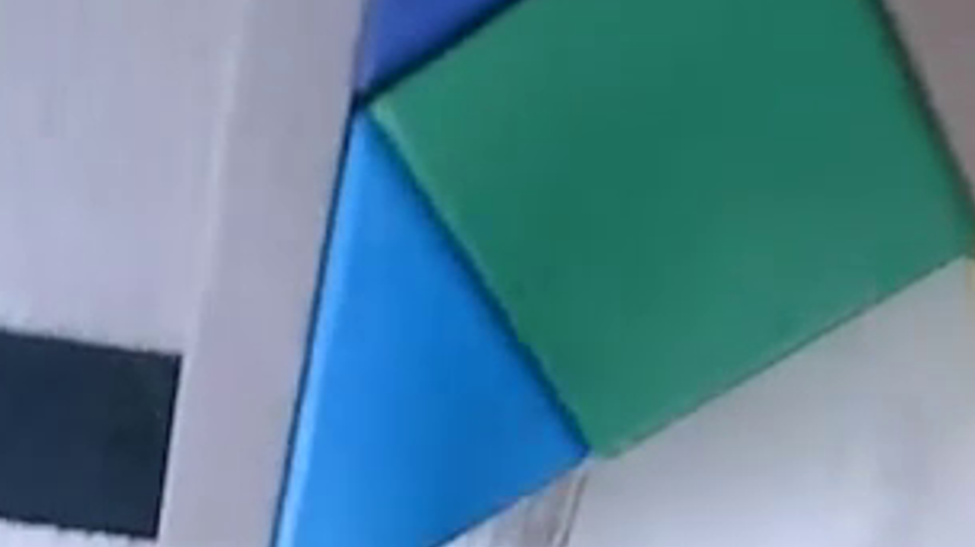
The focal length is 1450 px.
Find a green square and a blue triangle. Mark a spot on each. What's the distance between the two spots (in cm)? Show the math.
Green square: at (685, 161), depth ~ 11.2 cm
Blue triangle: at (429, 417), depth ~ 12.2 cm
Offset across the image ~ 2.8 cm
Depth offset = 12.2 - 11.2 = 1.0 cm
Straight-line distance = sqrt(offset across the image**2 + depth offset**2) = sqrt(2.8**2 + 1.0**2) = 3.0 cm
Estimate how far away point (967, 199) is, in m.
0.11
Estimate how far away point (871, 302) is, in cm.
11.7
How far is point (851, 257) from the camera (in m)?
0.12
